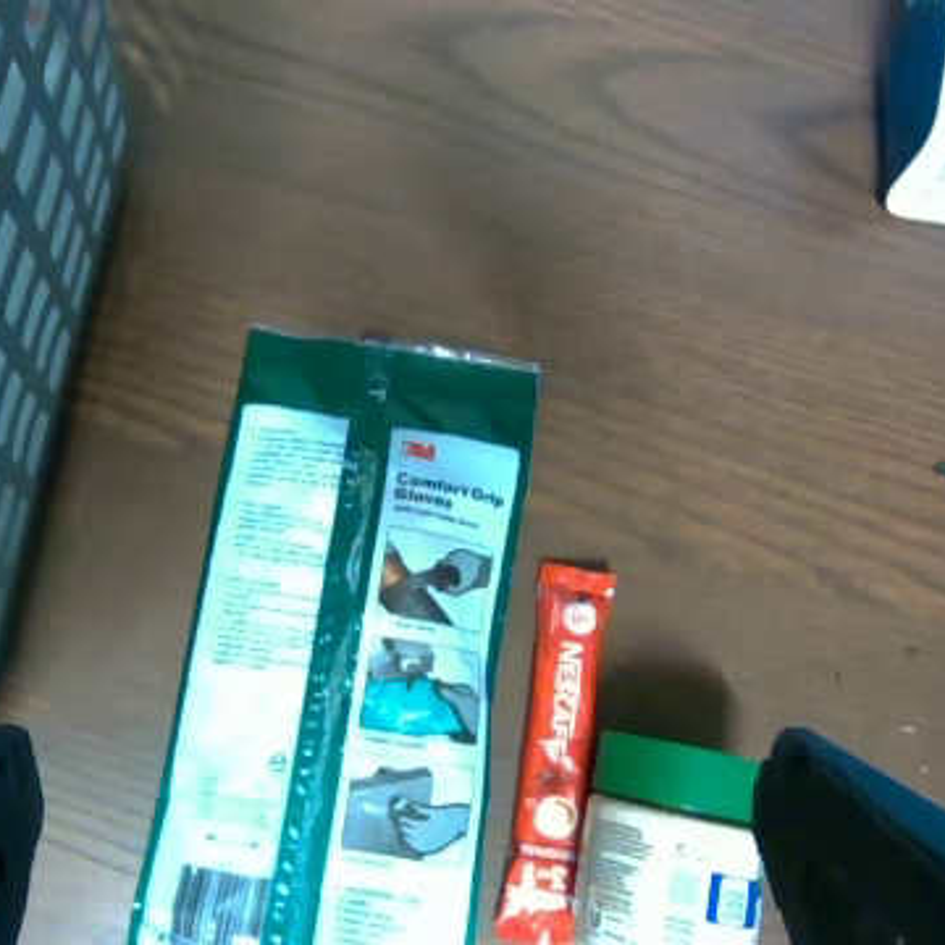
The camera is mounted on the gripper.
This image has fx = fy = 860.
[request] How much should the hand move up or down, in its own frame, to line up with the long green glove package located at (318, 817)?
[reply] The long green glove package is 20.3 cm down.
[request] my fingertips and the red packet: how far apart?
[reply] 29.7 cm, roughly.
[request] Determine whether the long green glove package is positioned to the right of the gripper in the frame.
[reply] No.
